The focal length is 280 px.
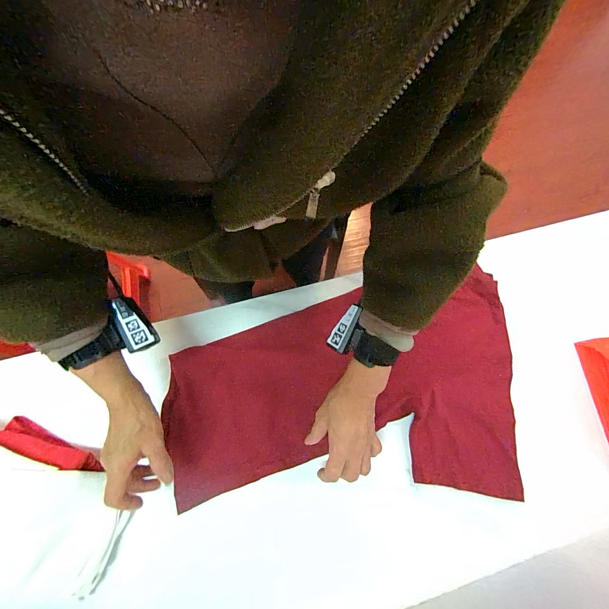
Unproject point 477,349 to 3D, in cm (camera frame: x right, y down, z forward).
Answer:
(29.7, 7.8, 47.9)

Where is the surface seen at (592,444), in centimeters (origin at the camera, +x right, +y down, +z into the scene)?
(48.2, 23.3, 46.6)

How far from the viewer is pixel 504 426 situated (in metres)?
0.436

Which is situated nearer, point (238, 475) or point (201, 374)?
point (238, 475)

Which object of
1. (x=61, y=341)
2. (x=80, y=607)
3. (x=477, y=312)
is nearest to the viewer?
(x=61, y=341)

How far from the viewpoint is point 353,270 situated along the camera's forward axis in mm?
1257

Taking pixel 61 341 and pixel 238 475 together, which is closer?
pixel 61 341

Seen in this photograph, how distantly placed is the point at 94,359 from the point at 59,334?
0.042 metres

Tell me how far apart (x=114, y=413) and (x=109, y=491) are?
90 millimetres

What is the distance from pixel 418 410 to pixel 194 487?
345mm

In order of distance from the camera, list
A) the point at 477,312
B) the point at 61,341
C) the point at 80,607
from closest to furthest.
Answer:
the point at 61,341
the point at 80,607
the point at 477,312

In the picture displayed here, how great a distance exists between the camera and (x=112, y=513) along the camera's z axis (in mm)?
372

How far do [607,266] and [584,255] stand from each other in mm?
118

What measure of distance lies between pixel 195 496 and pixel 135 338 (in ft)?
0.810

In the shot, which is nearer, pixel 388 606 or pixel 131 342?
pixel 131 342

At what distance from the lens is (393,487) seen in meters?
0.420

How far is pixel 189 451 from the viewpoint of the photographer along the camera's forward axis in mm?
410

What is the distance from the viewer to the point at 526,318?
818 millimetres

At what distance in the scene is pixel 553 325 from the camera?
724mm

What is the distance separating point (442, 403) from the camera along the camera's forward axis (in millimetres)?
447

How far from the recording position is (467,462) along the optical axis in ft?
1.370

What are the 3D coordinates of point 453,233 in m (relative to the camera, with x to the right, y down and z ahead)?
(0.147, -0.070, 0.275)

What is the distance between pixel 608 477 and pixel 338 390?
1.556 ft
